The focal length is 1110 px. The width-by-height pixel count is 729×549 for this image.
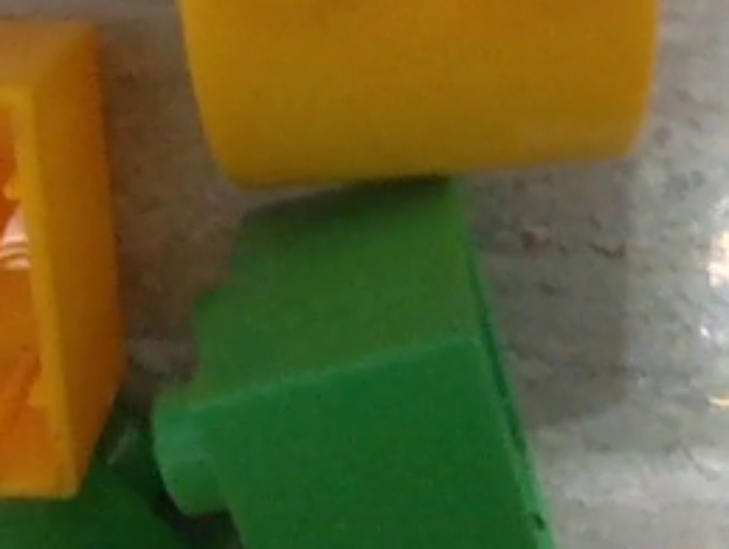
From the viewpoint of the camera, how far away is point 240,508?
0.237ft

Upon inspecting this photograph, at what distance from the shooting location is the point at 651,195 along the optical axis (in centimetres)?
9.8

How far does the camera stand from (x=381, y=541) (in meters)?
0.074

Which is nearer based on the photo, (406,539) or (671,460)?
(406,539)

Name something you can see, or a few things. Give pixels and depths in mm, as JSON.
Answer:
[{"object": "green lego", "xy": [375, 482], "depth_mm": 71}]

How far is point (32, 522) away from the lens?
0.303ft

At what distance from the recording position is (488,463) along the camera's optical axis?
0.070 m

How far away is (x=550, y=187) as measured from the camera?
0.319 feet

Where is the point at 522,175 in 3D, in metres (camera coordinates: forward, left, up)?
(0.097, -0.014, 0.009)

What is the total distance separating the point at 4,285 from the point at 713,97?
0.200 feet

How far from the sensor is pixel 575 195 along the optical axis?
0.320ft

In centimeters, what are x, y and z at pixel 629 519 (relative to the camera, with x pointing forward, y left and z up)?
(11.3, -2.7, -2.5)

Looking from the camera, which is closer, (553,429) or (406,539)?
(406,539)

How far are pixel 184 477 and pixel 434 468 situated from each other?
0.054 feet

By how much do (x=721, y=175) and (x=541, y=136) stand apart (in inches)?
1.08

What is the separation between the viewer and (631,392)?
0.106 metres

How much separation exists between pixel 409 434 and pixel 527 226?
1.37 inches
